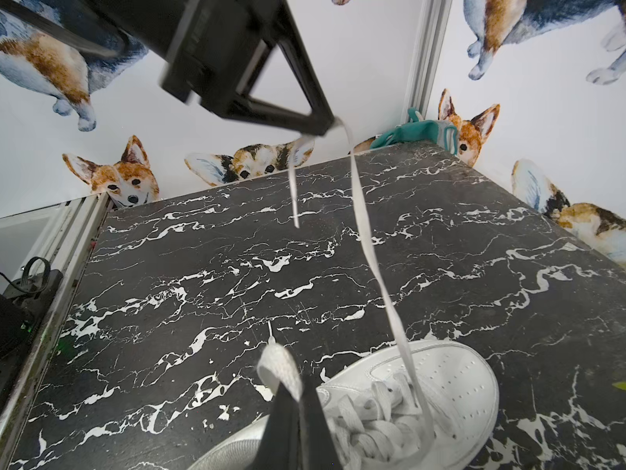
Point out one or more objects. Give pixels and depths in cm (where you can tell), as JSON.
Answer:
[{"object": "lace", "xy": [369, 252]}, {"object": "shoe", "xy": [441, 382], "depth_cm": 21.1}]

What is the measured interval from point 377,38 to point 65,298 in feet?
2.29

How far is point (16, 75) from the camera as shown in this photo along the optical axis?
391mm

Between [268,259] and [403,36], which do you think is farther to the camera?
[403,36]

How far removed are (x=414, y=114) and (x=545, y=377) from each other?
1.746 feet

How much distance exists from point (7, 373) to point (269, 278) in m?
0.31

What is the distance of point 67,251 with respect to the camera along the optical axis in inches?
16.57

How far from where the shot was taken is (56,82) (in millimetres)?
413

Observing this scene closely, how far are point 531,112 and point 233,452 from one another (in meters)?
0.57

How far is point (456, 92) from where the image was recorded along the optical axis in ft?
1.83

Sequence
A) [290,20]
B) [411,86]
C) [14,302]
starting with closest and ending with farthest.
1. [290,20]
2. [14,302]
3. [411,86]

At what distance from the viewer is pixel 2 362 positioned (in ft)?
0.93

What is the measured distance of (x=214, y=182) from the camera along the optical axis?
0.61m

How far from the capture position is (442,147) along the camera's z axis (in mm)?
598

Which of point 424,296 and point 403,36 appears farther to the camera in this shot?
point 403,36

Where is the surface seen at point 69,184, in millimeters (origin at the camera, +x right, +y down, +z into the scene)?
(-501, -96, 509)

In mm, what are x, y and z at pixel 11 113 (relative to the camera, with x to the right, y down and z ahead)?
(-511, -192, 416)

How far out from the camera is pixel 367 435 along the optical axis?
158mm
